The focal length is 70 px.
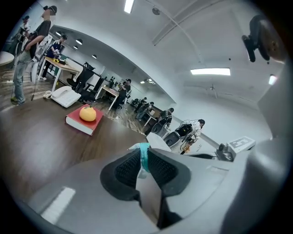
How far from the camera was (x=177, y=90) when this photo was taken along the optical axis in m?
3.217

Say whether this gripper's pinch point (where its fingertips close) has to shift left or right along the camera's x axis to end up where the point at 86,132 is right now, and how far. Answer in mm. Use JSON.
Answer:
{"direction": "left", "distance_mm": 324}

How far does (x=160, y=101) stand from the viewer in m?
4.622

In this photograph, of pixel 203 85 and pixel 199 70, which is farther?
pixel 203 85

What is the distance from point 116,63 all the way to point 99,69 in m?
1.308

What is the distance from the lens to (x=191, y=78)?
2.570 m

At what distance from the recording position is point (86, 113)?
1.034 feet

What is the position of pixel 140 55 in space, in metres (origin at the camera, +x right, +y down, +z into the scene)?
(-0.153, -2.349, 2.182)

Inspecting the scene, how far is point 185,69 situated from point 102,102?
160.78 inches

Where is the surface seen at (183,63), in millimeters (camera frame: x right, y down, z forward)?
(1625, -2164, 2240)

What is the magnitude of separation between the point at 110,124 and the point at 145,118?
13.598ft

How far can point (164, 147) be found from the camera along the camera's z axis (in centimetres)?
65.8

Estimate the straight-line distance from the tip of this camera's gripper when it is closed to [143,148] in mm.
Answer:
10

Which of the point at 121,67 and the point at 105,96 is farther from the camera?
the point at 121,67

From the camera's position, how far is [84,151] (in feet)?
0.745

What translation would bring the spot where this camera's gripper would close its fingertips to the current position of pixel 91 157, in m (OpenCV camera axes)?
(-0.235, 0.127, 0.116)

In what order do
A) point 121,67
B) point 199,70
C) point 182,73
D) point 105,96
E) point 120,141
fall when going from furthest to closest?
point 121,67 > point 105,96 > point 182,73 > point 199,70 > point 120,141

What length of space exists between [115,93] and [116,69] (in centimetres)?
306.9

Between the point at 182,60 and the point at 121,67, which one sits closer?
the point at 182,60

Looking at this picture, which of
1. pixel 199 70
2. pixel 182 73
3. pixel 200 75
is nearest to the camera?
pixel 199 70

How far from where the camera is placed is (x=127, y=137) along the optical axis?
22.14 inches

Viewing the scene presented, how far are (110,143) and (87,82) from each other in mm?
2631

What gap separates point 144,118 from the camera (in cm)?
468.8

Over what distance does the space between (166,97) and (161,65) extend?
2.155 m

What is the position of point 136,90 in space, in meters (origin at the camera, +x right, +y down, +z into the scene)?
(-0.611, -2.041, 5.333)

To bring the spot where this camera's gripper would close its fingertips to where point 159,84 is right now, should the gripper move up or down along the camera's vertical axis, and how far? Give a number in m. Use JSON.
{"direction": "up", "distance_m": 1.434}

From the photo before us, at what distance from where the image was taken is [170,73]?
2.786 m
